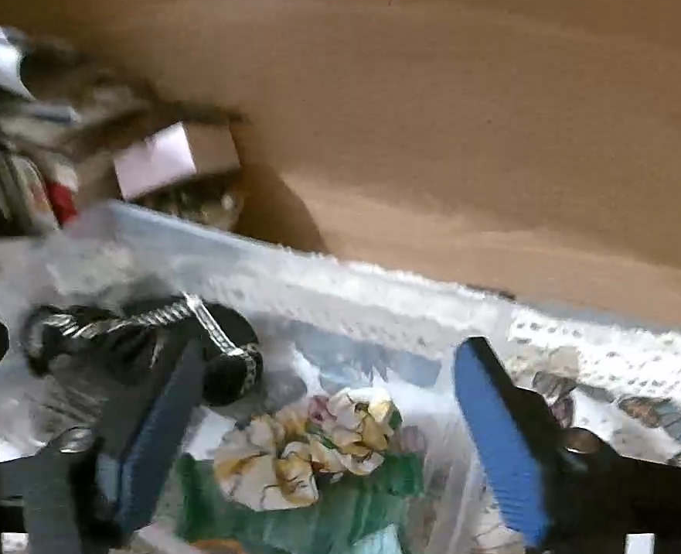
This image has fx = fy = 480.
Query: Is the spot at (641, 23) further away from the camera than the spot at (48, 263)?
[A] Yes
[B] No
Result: [B]
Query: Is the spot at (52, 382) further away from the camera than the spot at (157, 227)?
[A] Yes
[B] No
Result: [B]
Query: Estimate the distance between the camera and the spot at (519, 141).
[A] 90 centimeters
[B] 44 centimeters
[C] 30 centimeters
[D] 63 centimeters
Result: [C]
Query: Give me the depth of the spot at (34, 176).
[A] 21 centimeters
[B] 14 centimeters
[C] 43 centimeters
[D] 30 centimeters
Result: [D]
